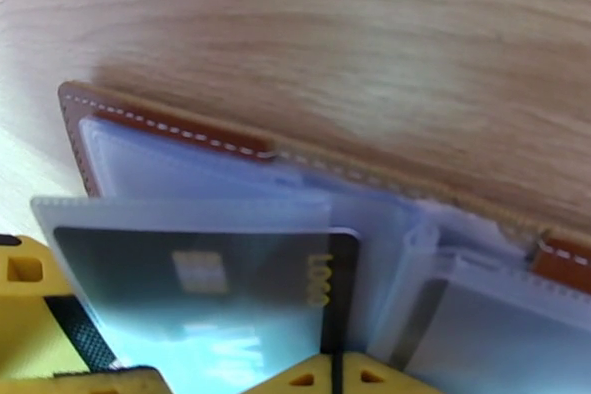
In the wrist view, how should the gripper be shifted to sit in line with the dark credit card at (209, 288)?
A) 0.03 meters to the left; 0.03 meters down B) 0.03 meters to the right; 0.03 meters up C) 0.03 meters to the left; 0.03 meters up D) 0.03 meters to the right; 0.03 meters down
C)
